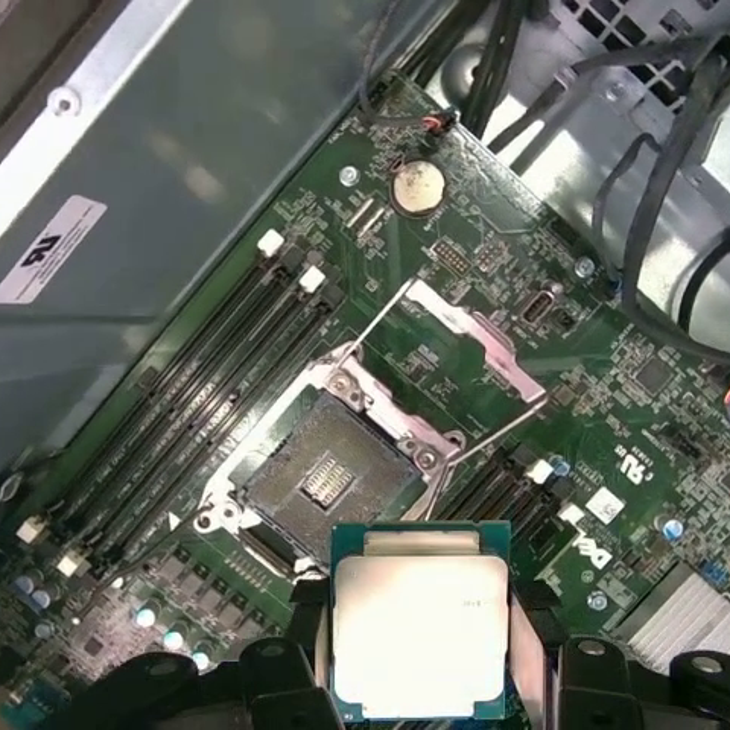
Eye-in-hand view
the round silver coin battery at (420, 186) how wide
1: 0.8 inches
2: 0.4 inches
1
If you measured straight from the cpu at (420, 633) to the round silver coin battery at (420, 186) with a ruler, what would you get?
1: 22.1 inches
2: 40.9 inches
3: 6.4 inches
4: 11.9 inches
3
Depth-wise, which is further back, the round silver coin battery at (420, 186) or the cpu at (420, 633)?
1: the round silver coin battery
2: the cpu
1
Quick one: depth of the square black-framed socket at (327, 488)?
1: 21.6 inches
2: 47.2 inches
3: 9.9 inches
3
